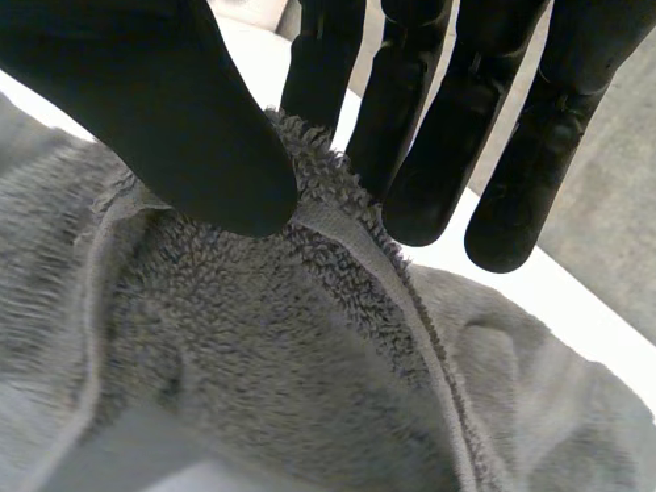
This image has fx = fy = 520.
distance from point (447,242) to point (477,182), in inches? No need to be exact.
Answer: 9 in
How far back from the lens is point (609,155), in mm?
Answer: 601 mm
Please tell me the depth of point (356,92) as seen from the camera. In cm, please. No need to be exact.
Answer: 84 cm
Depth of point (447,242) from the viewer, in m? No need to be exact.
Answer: 0.53 m
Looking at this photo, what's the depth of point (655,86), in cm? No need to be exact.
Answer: 56 cm
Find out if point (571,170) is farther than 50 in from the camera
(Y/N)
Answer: N
